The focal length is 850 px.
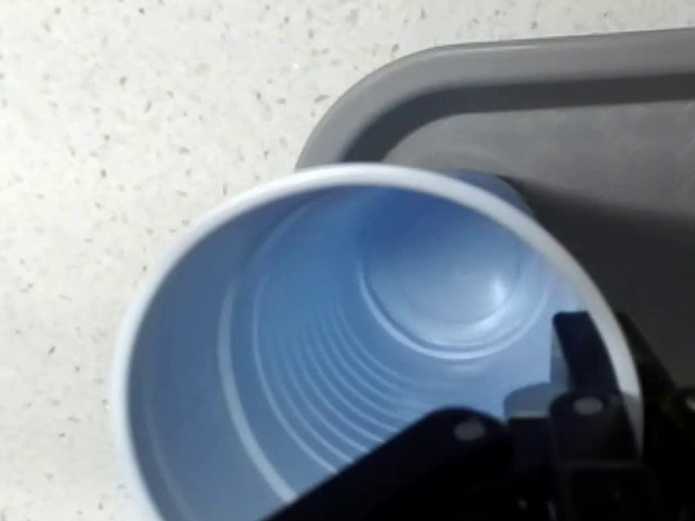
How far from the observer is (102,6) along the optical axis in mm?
272

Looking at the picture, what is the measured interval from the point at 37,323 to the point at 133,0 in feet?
0.39

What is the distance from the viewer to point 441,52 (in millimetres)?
236

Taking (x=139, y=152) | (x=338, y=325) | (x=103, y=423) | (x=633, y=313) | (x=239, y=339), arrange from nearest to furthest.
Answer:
(x=239, y=339), (x=338, y=325), (x=633, y=313), (x=139, y=152), (x=103, y=423)

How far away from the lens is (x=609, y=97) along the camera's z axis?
0.24 meters

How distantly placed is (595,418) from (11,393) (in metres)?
0.26

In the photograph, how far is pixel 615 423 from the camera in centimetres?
11.7

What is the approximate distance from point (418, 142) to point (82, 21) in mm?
112

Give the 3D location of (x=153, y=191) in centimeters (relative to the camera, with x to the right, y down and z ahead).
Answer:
(-6.3, -2.2, 28.6)

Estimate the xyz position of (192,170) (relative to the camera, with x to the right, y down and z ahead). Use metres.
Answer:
(-0.049, -0.029, 0.280)

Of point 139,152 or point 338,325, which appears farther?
point 139,152

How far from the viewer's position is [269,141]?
0.27 meters

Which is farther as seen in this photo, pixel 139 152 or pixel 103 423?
pixel 103 423

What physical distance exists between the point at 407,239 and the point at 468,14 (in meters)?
0.07

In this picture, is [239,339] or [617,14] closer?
[239,339]

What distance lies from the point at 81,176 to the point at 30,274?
0.137 feet

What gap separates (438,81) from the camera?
0.24m

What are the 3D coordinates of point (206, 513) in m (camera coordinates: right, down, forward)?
(-0.028, 0.051, 0.172)

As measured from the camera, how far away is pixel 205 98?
27.3cm

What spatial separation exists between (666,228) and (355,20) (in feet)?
0.37

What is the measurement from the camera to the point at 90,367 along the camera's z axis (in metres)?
0.31

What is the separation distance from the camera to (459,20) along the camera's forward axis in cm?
24.7

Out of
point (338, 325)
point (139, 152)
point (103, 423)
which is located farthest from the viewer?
point (103, 423)
